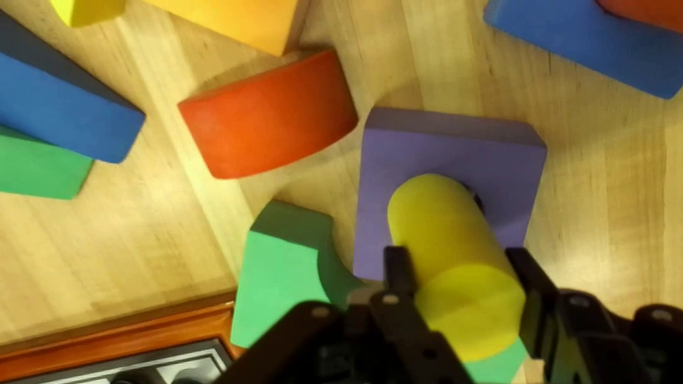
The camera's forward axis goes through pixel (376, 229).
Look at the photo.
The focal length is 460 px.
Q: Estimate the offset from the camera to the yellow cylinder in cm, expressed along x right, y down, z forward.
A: 2.9, 2.1, 14.2
